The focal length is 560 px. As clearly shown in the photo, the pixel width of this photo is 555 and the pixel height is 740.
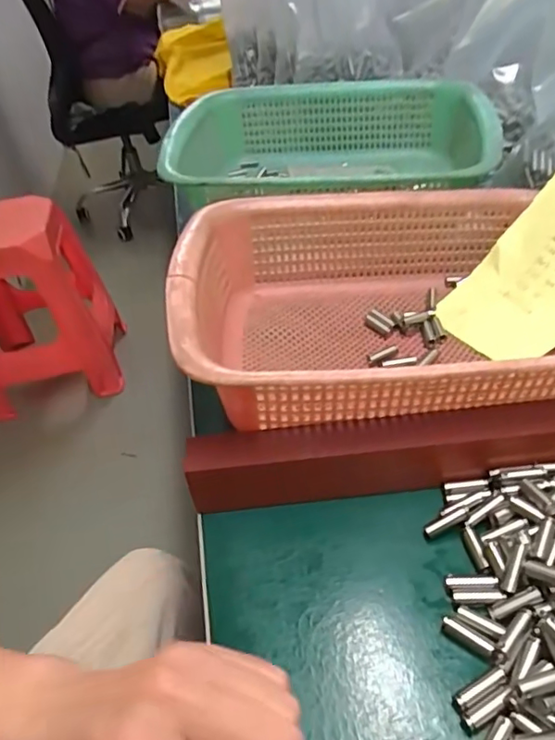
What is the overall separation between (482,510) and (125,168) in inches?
96.77

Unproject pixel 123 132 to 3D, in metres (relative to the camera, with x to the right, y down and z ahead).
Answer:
(-0.556, -0.861, 2.169)

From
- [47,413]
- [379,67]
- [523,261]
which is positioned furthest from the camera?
[47,413]

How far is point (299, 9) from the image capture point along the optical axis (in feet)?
2.31

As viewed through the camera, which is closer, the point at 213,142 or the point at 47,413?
the point at 213,142

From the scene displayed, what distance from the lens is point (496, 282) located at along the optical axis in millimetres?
433

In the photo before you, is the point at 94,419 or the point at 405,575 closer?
the point at 405,575

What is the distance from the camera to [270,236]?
0.45 meters

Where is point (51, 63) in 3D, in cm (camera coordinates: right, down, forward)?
(-70.8, -96.3, 191.1)

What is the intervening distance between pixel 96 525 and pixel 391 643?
162.6 cm

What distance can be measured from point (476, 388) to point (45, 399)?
4.887 ft

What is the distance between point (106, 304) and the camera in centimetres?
181.5

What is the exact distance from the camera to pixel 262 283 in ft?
1.55

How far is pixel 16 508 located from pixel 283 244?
1.51 meters

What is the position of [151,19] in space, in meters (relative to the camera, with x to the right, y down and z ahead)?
(-0.397, -1.117, 1.924)

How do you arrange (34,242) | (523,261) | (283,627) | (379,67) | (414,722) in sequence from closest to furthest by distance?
1. (414,722)
2. (283,627)
3. (523,261)
4. (379,67)
5. (34,242)

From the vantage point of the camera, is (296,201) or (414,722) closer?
(414,722)

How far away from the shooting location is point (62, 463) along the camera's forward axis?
1682mm

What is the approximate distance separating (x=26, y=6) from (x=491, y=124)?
168.0 cm

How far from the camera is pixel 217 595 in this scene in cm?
27.9

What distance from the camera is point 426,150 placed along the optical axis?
63.9 centimetres

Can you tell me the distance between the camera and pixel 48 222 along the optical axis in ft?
4.83

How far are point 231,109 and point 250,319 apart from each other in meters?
0.31
